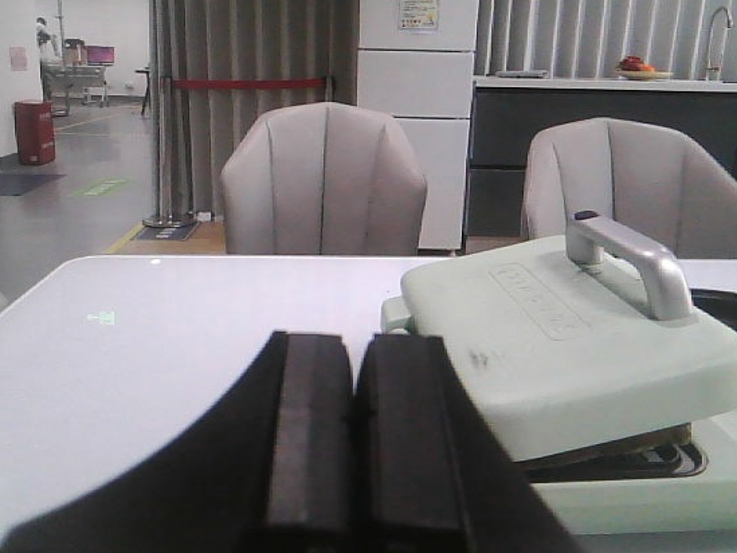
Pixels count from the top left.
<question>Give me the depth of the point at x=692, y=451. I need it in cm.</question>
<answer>40.2 cm</answer>
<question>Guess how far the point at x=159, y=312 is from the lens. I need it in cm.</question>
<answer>74.6 cm</answer>
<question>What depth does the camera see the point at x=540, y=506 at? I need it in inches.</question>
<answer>3.0 in</answer>
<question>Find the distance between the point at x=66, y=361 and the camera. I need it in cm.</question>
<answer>62.5 cm</answer>
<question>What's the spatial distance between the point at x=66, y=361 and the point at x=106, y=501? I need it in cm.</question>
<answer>61.5 cm</answer>
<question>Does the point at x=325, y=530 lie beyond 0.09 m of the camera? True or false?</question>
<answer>False</answer>
